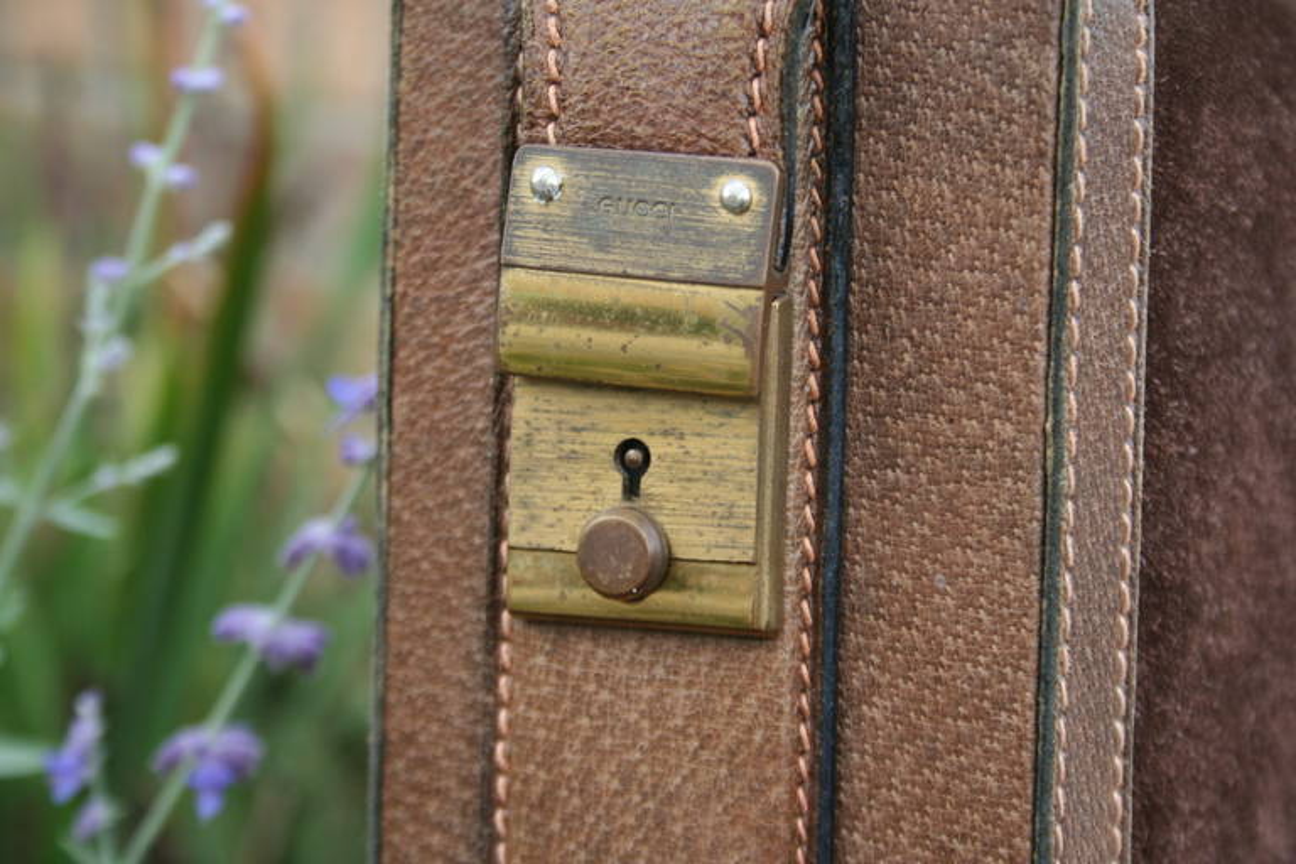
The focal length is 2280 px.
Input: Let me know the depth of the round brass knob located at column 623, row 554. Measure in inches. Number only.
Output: 10.3
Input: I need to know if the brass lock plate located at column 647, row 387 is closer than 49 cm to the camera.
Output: yes
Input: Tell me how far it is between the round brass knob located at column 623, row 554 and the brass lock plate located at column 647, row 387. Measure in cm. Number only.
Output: 1.9
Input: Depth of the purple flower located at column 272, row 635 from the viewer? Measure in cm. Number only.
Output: 36.3
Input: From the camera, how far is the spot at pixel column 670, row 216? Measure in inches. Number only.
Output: 10.2
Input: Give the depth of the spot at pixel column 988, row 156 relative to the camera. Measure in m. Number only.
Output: 0.260
